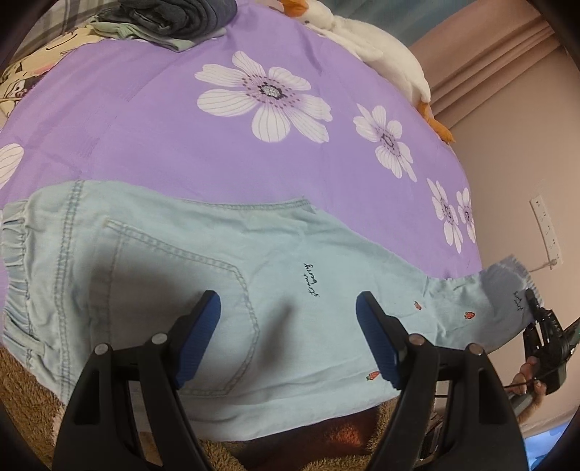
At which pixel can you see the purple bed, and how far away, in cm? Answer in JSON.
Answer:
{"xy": [152, 120], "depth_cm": 17.2}

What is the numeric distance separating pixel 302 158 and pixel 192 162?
0.141 m

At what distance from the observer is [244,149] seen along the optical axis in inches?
8.82

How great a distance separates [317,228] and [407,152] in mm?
500

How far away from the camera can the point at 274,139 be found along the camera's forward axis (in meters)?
0.257

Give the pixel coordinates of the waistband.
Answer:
[13,254]

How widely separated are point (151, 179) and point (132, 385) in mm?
156

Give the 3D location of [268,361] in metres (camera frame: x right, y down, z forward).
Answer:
(-0.016, 0.092, 0.146)

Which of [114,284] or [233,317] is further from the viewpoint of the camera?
[233,317]

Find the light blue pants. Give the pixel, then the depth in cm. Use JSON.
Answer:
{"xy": [225, 275], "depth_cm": 15.0}

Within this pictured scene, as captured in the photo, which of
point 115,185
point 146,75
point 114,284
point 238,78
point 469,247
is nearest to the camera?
point 114,284

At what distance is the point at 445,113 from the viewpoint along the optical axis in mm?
1194

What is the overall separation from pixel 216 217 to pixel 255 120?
0.168 meters

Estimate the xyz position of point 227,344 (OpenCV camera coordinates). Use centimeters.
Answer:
(-4.2, 7.2, 13.2)

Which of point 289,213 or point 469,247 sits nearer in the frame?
point 289,213

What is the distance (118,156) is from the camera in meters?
0.142

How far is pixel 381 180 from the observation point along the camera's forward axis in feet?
1.228

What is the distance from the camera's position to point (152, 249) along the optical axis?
0.120 metres

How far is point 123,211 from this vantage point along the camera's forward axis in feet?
0.375

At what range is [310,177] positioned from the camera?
0.865 feet
